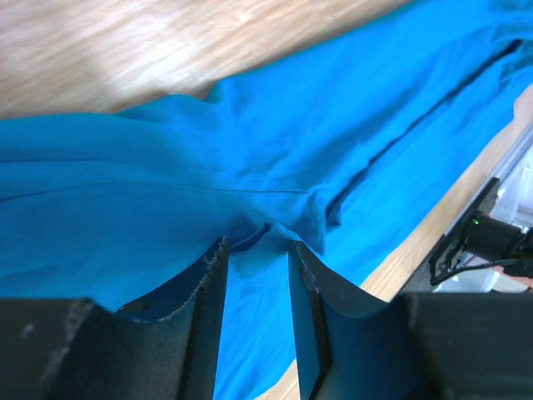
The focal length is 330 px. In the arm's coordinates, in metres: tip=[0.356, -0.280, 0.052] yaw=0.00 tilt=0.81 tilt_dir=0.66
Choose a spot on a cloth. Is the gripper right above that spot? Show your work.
Cloth: pixel (330, 147)
Spot straight below the gripper: (235, 226)
Offset right in the image ≈ 0.078 m
Offset up in the image ≈ 0.025 m
Image right, in the arm's axes = (cos(yaw), sin(yaw)) = (cos(0.00), sin(0.00)) = (1.000, 0.000)
Image up, in the arm's axes = (-sin(yaw), cos(yaw)) = (0.000, 1.000)
Move = offset right × image right + offset up × image up = 0.078 × (1.000, 0.000) + 0.025 × (0.000, 1.000) = (0.078, 0.025) m
Target = tip + move = (0.356, -0.280) + (0.078, 0.025) = (0.434, -0.255) m
Distance to move = √(0.078² + 0.025²) = 0.082 m
Lined up (within 0.02 m)? 0.082 ≥ 0.02, so no
